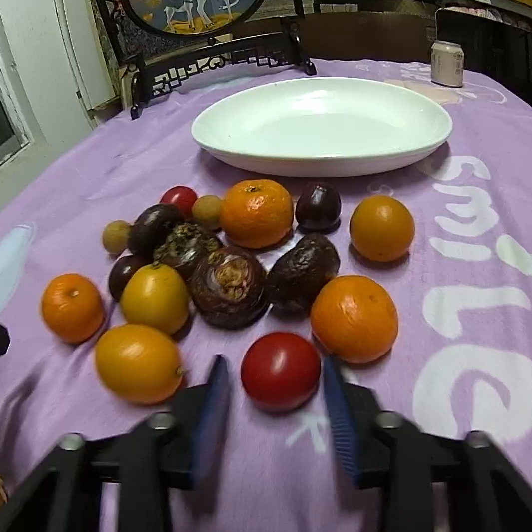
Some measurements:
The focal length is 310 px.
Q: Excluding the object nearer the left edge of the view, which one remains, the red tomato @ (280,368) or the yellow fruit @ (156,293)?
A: The red tomato.
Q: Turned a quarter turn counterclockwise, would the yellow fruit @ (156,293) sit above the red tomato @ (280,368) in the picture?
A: No.
